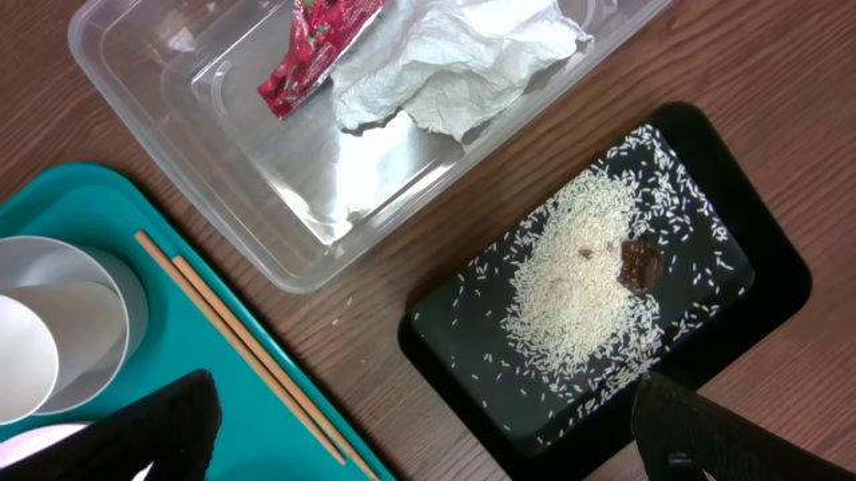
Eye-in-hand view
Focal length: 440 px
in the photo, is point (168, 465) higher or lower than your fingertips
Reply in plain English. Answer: Point (168, 465) is lower in the photo.
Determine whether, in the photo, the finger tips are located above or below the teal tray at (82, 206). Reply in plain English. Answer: The finger tips appear below the teal tray at (82, 206) in the photo.
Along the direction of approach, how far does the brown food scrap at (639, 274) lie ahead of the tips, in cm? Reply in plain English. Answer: In the pointing direction, the distance still to close between the jaws and the brown food scrap at (639, 274) is 22.8 centimetres.
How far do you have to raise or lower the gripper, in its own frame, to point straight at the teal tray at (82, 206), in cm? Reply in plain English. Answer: The gripper's vertical error to the teal tray at (82, 206), expressed in its own frame, is 4.0 centimetres down.
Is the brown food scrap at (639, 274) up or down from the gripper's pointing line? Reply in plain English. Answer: In the gripper frame, pointing straight at the brown food scrap at (639, 274) requires the gripper to move down.
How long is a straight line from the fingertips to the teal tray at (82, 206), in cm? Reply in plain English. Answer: Straight-line range from the fingertips to the teal tray at (82, 206): 34.4 centimetres.
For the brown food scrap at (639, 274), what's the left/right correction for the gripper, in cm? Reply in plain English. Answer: I need to move sideways to line up with the brown food scrap at (639, 274), and the move is 16.9 centimetres to the right.
